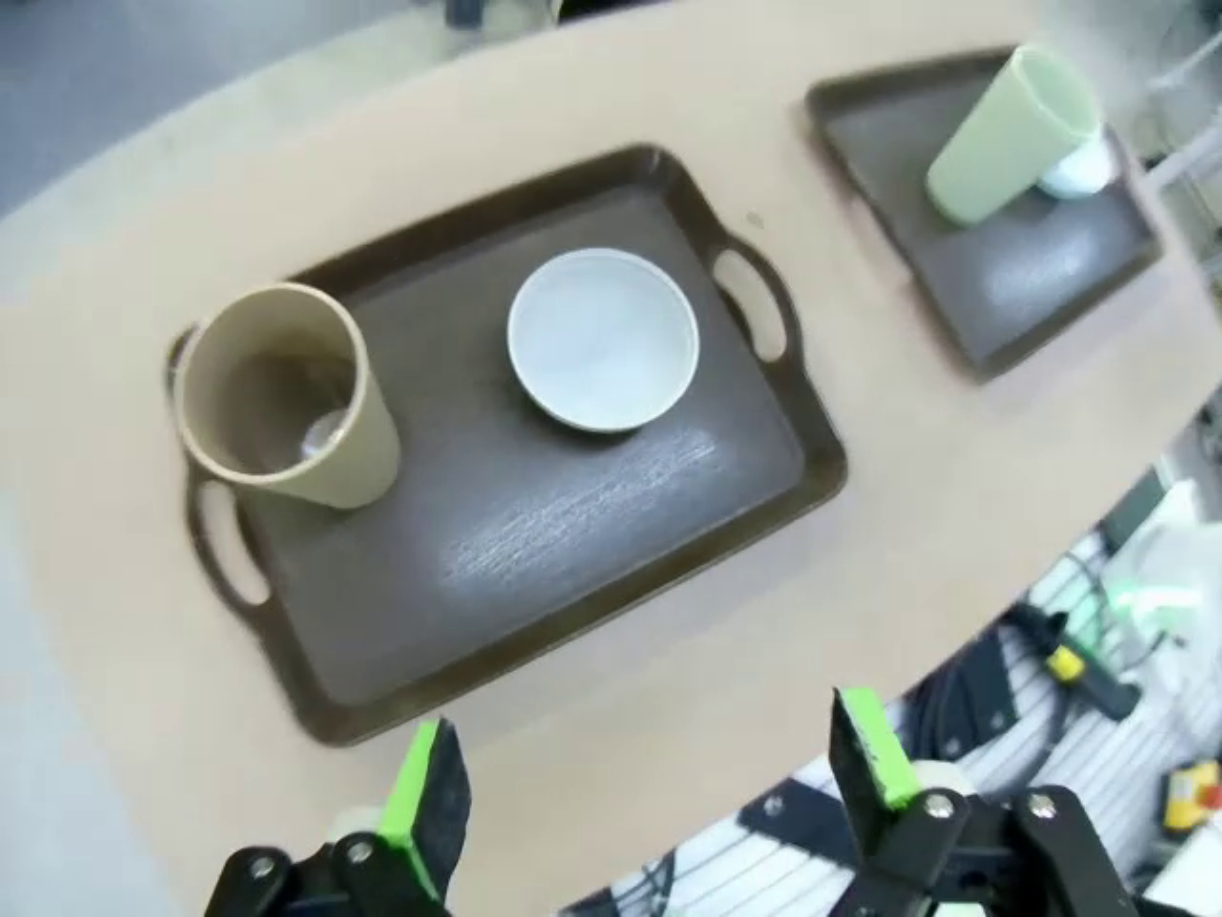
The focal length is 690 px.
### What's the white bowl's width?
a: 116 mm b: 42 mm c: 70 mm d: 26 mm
a

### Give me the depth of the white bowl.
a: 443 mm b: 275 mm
a

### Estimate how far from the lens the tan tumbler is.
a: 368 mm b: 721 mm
a

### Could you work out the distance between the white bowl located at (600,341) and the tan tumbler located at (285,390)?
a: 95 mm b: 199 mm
b

